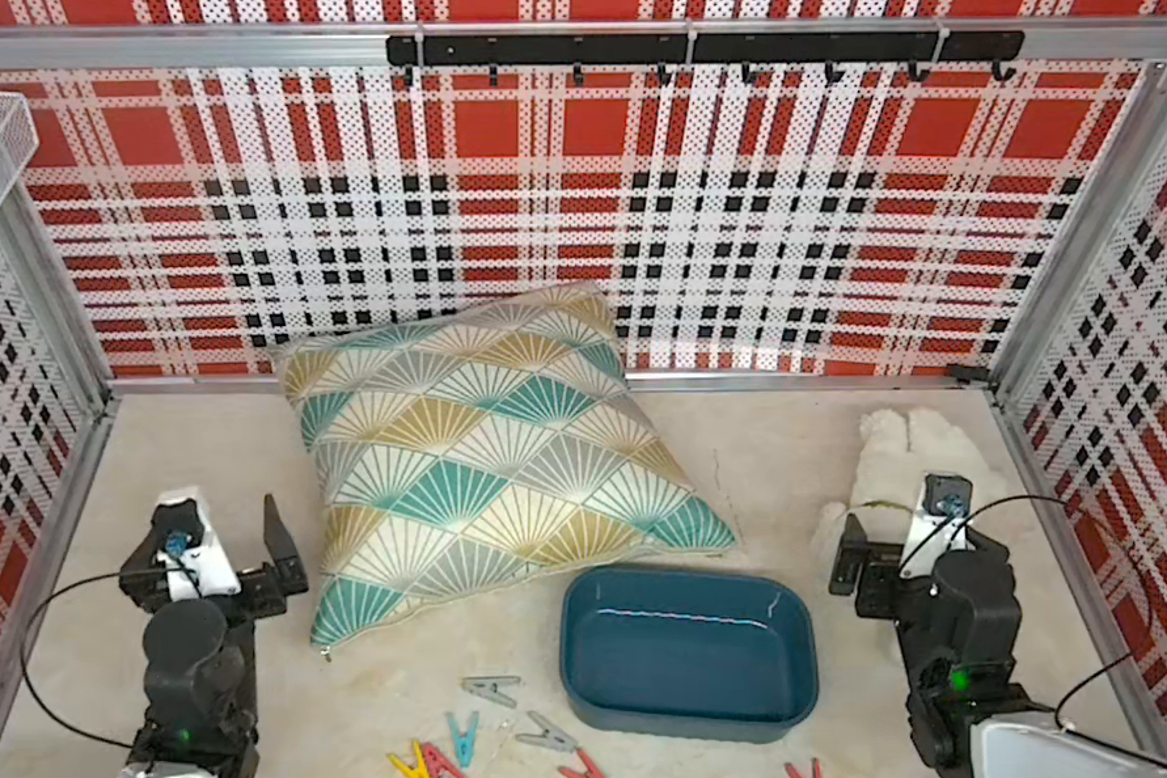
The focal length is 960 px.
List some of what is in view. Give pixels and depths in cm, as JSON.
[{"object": "teal yellow patterned pillow", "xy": [473, 449], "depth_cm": 95.9}]
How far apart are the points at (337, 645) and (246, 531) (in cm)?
24.9
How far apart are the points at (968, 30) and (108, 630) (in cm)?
104.6
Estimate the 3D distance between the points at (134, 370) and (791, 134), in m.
0.879
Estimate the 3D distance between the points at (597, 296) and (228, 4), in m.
0.519
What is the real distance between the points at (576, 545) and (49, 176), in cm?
70.4
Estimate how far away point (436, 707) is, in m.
0.952
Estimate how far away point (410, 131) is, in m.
1.021
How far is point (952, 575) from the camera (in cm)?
70.3
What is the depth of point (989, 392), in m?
1.252
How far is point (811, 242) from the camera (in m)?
1.149
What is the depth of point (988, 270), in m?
1.161
